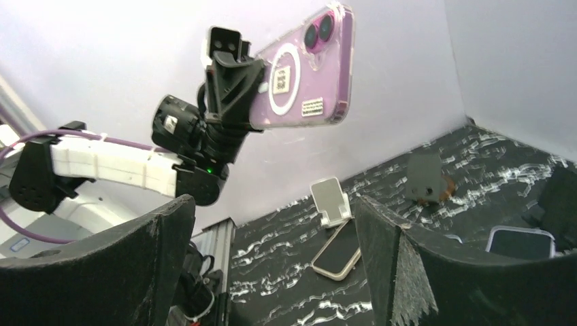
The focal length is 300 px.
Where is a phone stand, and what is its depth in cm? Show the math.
Position in the image: (329, 197)
Edge pixels: (325, 179), (339, 225)
Span in the image = sqrt((339 - 325)^2 + (225 - 179)^2) = 48 px
True span: about 10.5 cm
Depth = focal length * true span / span in the image = 300 * 10.5 / 48 = 65.6 cm
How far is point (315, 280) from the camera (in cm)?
54.8
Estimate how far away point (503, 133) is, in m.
0.70
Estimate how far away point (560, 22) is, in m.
0.49
